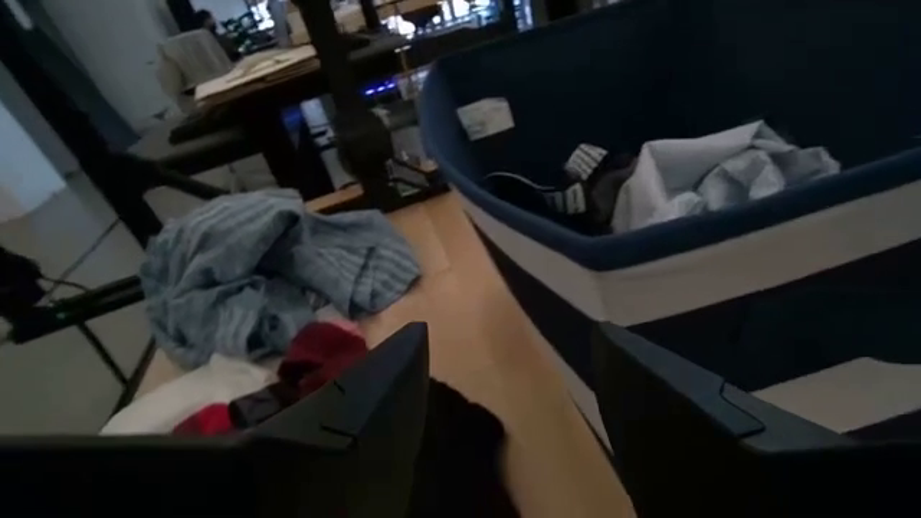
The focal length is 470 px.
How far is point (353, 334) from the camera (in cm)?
51.1
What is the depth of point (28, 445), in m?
0.04
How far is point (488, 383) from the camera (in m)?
0.43
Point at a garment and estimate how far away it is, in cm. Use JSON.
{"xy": [251, 264], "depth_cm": 52.3}
